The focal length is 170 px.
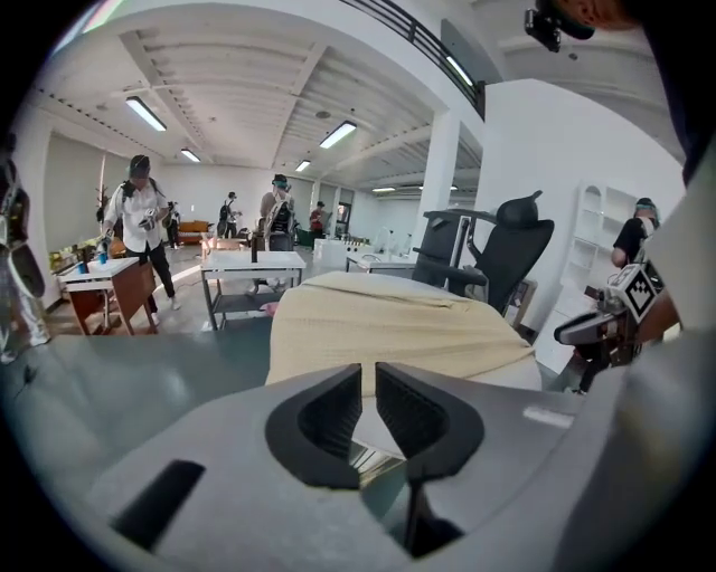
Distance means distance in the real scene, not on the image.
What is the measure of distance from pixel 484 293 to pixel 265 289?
1.76 m

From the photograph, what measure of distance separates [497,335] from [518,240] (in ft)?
2.15

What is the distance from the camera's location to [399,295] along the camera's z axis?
0.37 m

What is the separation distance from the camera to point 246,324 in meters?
1.16

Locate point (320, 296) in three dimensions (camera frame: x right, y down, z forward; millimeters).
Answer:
(-83, 28, 316)

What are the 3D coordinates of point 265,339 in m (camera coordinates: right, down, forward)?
(-0.698, 0.408, 1.071)

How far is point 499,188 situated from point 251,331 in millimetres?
3215

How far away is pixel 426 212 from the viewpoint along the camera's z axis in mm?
1303

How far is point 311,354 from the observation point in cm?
18.5

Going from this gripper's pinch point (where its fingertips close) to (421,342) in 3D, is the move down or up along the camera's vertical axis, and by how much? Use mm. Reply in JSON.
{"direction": "down", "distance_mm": 38}

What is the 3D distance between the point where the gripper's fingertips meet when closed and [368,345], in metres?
0.11

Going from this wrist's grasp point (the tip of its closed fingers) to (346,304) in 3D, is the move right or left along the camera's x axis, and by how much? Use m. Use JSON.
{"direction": "left", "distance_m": 0.040}

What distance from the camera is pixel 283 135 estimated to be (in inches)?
107.11

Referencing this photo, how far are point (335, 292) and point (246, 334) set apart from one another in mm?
1131

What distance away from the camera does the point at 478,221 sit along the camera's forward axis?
3.247 ft

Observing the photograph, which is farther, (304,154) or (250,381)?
(304,154)

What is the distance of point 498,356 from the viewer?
0.738ft

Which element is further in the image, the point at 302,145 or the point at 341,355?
the point at 302,145

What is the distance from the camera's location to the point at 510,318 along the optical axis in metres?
1.31

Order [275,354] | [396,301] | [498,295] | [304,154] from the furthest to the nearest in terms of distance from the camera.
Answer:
[304,154]
[498,295]
[396,301]
[275,354]

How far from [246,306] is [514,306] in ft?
7.65

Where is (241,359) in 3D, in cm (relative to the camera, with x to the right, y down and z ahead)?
(-75.8, 47.9, 85.7)

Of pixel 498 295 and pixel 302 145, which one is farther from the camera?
pixel 302 145

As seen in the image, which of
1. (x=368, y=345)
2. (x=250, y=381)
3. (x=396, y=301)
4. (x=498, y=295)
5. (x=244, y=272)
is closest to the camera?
(x=368, y=345)

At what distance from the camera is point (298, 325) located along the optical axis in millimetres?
227

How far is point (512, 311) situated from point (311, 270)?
346.3 cm

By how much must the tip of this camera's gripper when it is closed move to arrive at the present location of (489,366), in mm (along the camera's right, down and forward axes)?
(182, 76, 96)
